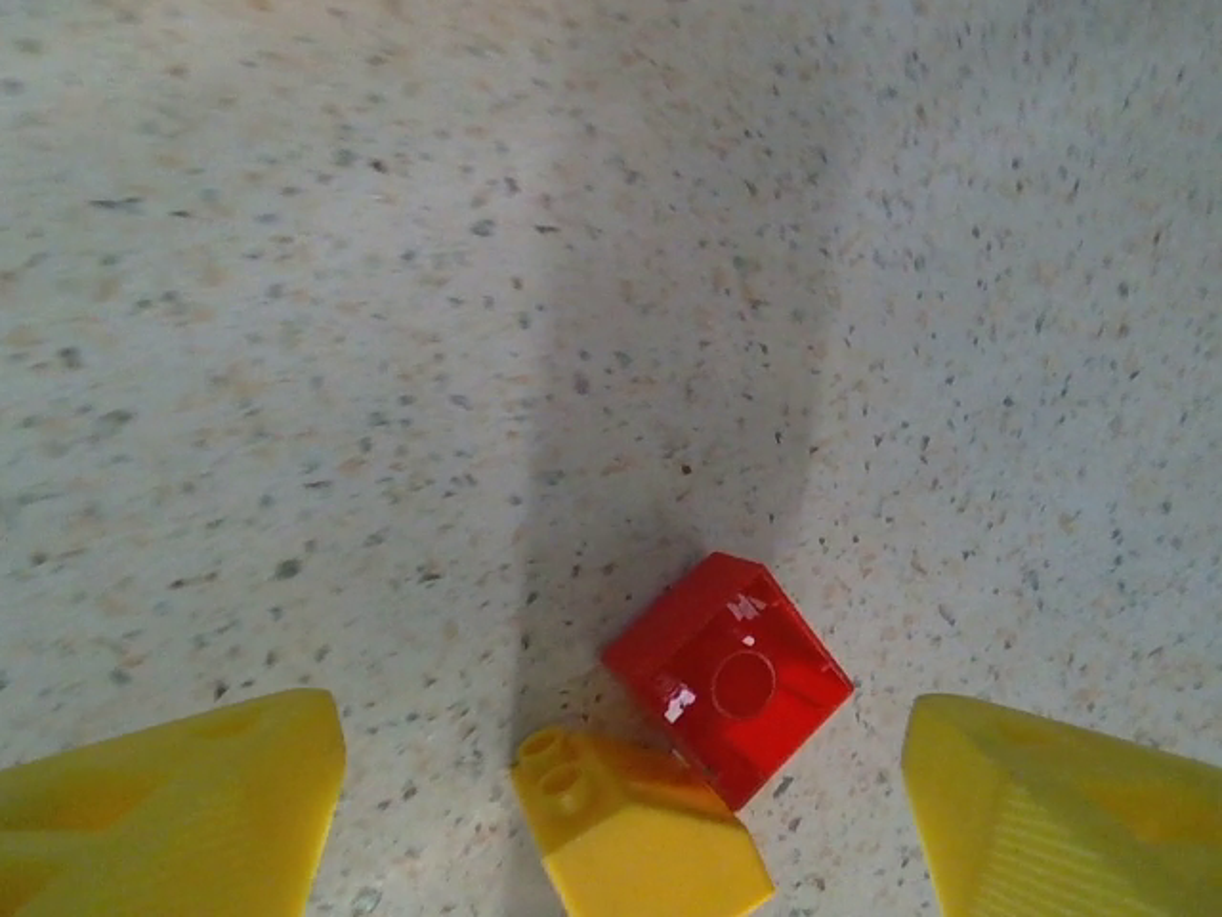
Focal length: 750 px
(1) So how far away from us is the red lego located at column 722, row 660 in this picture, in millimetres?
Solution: 129 mm
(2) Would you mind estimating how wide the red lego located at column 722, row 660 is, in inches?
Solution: 1.2 in
